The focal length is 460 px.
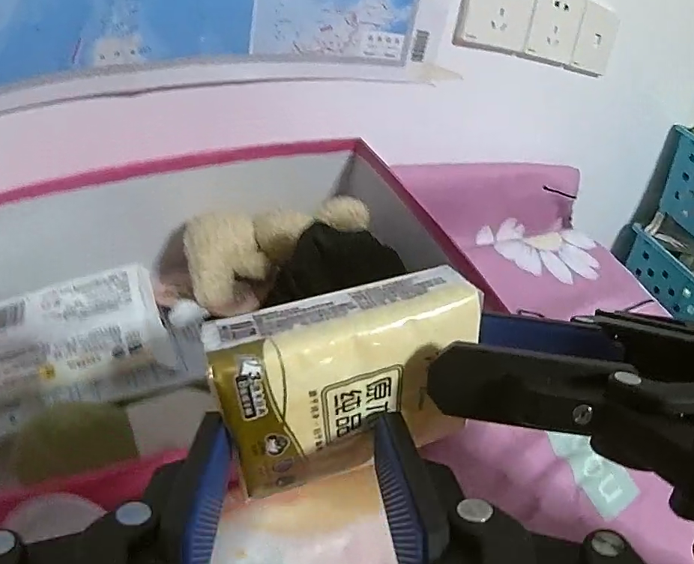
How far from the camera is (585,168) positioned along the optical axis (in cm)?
58.0

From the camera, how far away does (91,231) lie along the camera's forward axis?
250 millimetres

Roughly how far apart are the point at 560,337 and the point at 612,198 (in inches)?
27.34

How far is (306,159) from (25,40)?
0.661 ft

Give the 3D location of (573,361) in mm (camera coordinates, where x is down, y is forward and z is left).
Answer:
(18, 100, -55)

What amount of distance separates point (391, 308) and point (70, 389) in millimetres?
165

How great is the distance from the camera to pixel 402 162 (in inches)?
16.37

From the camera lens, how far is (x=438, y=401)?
0.111 metres

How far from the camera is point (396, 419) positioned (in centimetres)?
11.1

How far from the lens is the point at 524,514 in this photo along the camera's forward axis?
24.1 centimetres

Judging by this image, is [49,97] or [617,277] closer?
[49,97]

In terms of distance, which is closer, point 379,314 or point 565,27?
point 379,314

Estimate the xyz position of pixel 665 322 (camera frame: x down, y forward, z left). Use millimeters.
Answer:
(13, 144, -122)

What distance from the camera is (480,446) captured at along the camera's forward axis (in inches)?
10.70

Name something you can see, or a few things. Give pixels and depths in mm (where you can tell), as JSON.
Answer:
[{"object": "beige plush toy", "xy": [230, 252], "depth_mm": 257}, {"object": "white wipes pack", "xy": [73, 327], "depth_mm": 212}, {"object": "clear plastic bottle", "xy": [50, 511]}, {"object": "yellow tissue pack", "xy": [342, 380], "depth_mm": 112}]

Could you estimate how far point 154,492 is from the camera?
79 mm

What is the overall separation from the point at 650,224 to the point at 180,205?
0.838 m

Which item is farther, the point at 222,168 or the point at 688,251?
the point at 688,251
